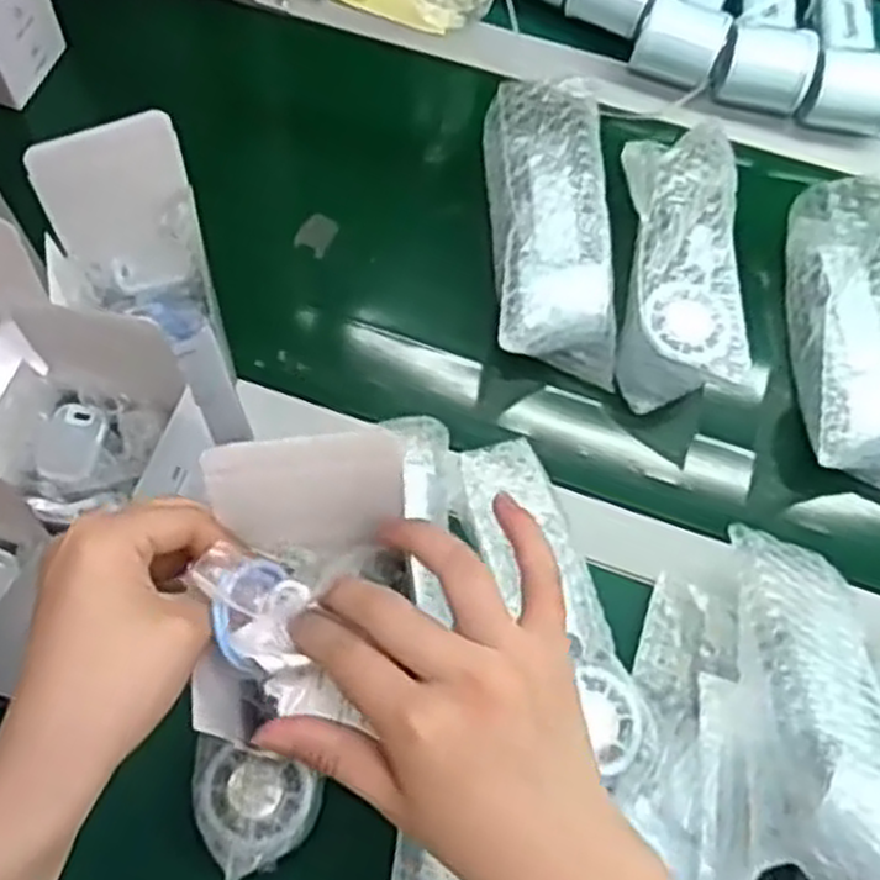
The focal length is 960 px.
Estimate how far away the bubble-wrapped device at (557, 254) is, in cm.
65.9
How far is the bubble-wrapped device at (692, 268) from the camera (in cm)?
65.1
